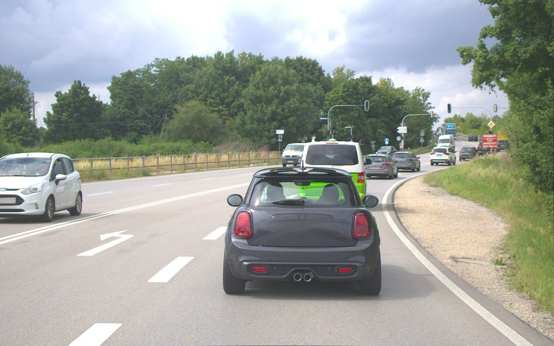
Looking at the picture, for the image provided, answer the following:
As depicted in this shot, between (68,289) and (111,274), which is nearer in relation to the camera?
(68,289)

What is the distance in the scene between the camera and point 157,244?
17.0 metres

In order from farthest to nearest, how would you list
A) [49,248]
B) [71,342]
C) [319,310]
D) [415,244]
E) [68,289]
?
[415,244] > [49,248] > [68,289] > [319,310] > [71,342]

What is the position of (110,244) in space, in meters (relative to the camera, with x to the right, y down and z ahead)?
(-2.81, 1.27, 16.89)

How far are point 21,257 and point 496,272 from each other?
22.6ft

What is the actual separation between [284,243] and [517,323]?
244cm

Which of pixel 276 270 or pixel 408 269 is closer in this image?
pixel 276 270

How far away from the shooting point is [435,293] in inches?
439

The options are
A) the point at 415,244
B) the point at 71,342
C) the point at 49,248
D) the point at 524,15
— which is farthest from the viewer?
the point at 524,15

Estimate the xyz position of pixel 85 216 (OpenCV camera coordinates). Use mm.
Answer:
(-4655, 1138, 24232)

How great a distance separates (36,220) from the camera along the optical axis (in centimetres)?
2252

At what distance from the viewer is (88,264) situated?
14.0 metres

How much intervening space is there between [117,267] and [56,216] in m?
10.7

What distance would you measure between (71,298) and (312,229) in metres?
2.77

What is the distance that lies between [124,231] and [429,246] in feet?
19.8

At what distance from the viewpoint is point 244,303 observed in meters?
10.3

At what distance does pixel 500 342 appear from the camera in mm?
8217

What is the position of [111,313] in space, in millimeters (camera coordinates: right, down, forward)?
(-1596, 1396, 9626)

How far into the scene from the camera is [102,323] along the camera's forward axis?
355 inches

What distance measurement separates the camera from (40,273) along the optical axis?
42.1ft

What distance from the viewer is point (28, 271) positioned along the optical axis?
13.0 m

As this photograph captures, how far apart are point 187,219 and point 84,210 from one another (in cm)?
449

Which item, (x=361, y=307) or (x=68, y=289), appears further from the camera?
(x=68, y=289)
